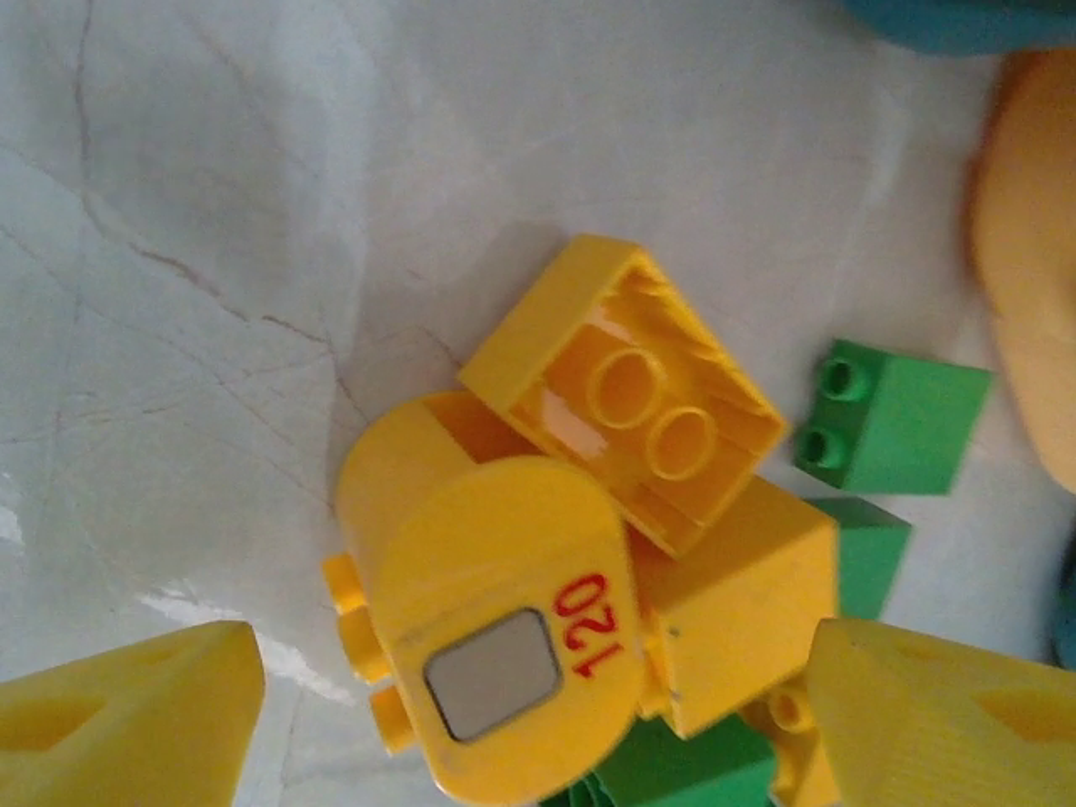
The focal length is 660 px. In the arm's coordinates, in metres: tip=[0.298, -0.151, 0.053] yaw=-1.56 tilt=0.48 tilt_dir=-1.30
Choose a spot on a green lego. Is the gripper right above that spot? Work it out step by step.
Green lego: at (886, 429)
Where the gripper would land: (521, 639)
Error right in the image ≈ 0.094 m
Error up in the image ≈ 0.011 m
Image right, in the arm's axes = (cos(yaw), sin(yaw)) = (cos(-1.56), sin(-1.56)) = (0.011, -1.000)
Image up, in the arm's axes = (-sin(yaw), cos(yaw)) = (1.000, 0.011)
Move = error right · image right + error up · image up = 0.094 · (0.011, -1.000) + 0.011 · (1.000, 0.011) = (0.012, -0.094) m
Target = tip + move = (0.298, -0.151) + (0.012, -0.094) = (0.310, -0.245) m
Distance to move = √(0.012² + (-0.094)²) = 0.095 m
Lined up (within 0.02 m)? 0.095 ≥ 0.02, so no
